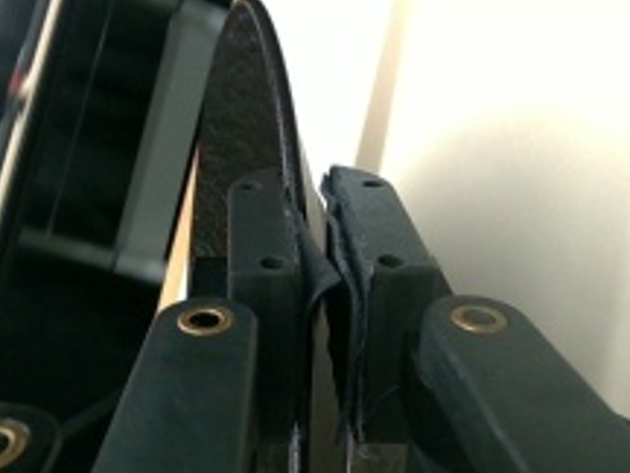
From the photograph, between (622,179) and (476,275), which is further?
(476,275)

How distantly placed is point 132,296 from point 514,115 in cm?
179.2

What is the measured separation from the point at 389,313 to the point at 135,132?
202.2cm

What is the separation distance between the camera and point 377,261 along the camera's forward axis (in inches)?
3.58

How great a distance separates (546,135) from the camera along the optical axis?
0.226 metres

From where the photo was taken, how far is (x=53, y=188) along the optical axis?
1901mm

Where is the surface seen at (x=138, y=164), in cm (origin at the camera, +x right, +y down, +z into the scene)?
(-55.6, -22.4, 195.6)

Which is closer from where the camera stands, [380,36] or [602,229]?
[602,229]

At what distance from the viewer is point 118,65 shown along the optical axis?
1.939 metres

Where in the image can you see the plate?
(255, 86)

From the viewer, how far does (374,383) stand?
0.090m

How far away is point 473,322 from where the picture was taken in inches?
3.18

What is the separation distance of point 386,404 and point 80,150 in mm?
1992

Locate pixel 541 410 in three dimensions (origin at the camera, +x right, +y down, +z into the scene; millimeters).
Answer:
(22, 17, 64)

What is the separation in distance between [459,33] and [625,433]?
248mm

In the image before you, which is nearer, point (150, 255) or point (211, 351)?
point (211, 351)

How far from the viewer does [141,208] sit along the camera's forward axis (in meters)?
1.917

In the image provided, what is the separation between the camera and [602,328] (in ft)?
0.618
